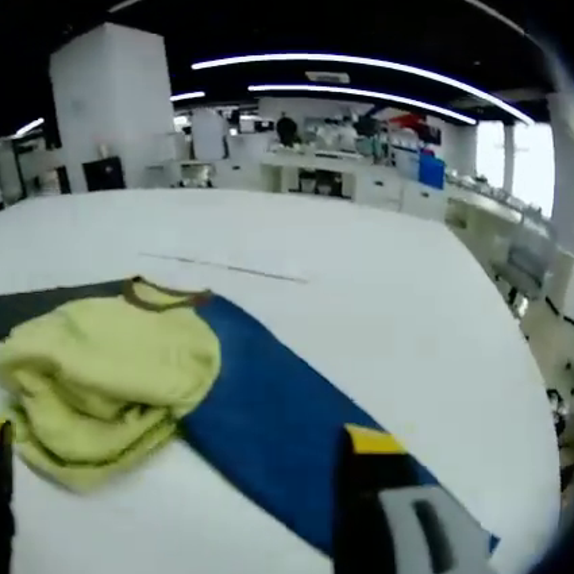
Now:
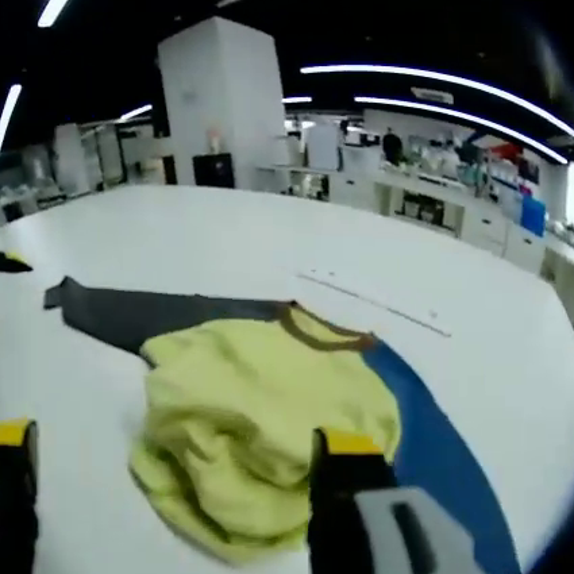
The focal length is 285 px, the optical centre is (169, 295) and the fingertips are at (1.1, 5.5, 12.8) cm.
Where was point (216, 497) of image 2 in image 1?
[47, 431]
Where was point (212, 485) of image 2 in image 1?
[42, 421]
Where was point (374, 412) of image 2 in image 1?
[195, 352]
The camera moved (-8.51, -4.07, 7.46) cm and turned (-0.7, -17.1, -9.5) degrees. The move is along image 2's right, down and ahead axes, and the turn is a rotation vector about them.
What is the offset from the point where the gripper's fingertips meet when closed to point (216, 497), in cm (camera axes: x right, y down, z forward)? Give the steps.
Match in image 1: (47, 431)
Lens distortion: too large to triangulate
Depth by eye: about 15.6 cm
Right of the camera: about 3.2 cm
Down from the camera: about 13.7 cm
Offset = (right, down, depth) - fingertips = (3.2, 13.7, 15.6) - (1.1, 5.5, 12.8) = (2.1, 8.2, 2.8) cm
Between the fingers? no
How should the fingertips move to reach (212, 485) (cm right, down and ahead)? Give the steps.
Match in image 1: (42, 421)
Lens distortion: too large to triangulate
Depth by eye: about 16.1 cm
Right of the camera: about 2.9 cm
Down from the camera: about 12.9 cm
Offset = (right, down, depth) - fingertips = (2.9, 12.9, 16.1) - (1.1, 5.5, 12.8) = (1.8, 7.4, 3.3) cm
Between the fingers? no
